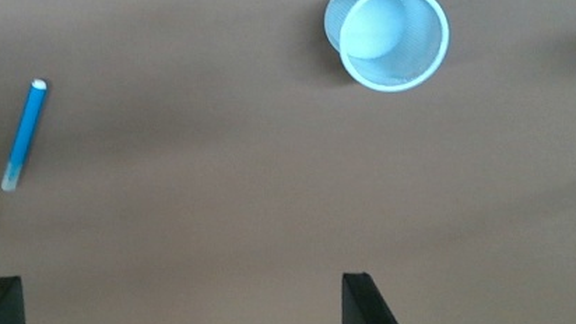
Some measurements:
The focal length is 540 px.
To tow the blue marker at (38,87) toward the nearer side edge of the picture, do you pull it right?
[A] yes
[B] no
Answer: [B]
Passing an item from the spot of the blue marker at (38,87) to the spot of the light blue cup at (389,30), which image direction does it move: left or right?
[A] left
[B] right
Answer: [B]
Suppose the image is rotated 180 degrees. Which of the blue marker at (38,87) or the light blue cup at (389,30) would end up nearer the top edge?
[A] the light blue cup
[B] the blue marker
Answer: [B]
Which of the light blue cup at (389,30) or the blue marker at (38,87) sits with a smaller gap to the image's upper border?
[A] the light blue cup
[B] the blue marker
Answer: [A]
